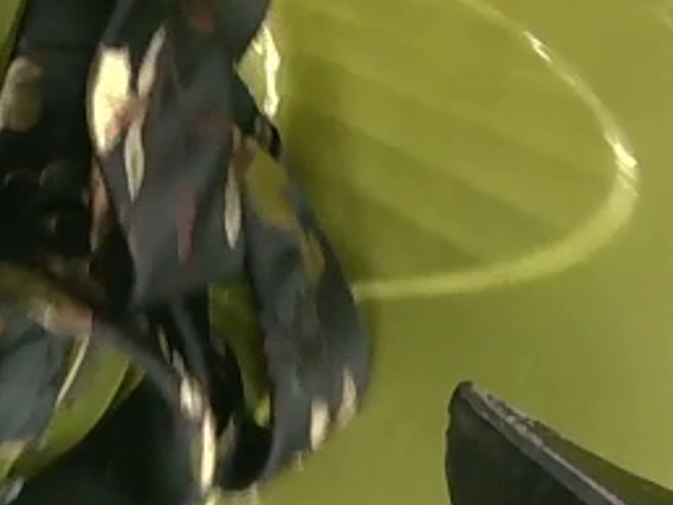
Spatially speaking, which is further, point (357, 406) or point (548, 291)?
point (357, 406)

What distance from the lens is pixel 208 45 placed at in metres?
0.201

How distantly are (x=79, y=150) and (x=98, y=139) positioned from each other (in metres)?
0.051

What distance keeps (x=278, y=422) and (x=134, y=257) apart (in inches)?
2.40

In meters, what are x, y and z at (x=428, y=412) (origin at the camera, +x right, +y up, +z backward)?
(0.021, -0.038, -0.246)

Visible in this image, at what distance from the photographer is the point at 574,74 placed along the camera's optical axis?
19.9 cm

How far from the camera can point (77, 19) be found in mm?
222

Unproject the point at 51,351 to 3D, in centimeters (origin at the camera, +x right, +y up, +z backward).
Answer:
(-7.1, -2.5, -24.8)

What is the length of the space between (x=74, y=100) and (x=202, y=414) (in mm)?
77

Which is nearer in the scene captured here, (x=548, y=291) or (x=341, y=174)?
(x=548, y=291)

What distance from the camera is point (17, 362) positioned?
9.34 inches

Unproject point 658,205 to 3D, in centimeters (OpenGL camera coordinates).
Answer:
(6.0, 0.9, -20.6)

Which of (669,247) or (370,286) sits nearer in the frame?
(669,247)

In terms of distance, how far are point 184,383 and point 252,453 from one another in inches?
1.44

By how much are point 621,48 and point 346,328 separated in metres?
0.097

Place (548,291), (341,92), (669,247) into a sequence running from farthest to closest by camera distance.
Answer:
(341,92) > (548,291) > (669,247)

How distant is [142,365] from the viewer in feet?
0.674

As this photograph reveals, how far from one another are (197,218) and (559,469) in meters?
0.113

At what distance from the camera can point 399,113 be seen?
0.797 feet

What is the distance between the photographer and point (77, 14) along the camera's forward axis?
0.221 m

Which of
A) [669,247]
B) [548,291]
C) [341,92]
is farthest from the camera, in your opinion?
[341,92]

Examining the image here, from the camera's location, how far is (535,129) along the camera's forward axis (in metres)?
0.216

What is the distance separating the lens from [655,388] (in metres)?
0.214
